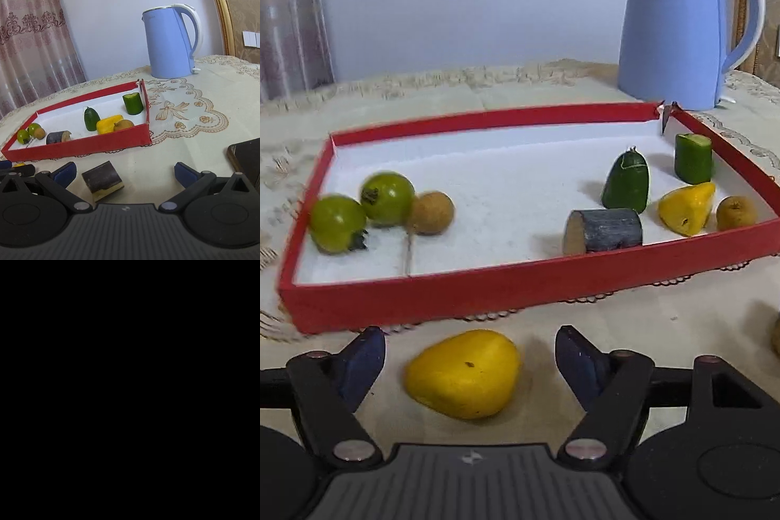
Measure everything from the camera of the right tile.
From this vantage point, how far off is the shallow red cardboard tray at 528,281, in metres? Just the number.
0.18

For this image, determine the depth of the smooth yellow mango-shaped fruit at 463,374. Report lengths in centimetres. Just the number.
13

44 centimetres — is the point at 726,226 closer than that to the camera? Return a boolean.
true

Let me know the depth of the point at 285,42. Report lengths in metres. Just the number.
0.93

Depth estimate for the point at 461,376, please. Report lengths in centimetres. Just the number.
13

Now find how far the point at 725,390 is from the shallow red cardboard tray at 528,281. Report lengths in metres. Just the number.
0.11

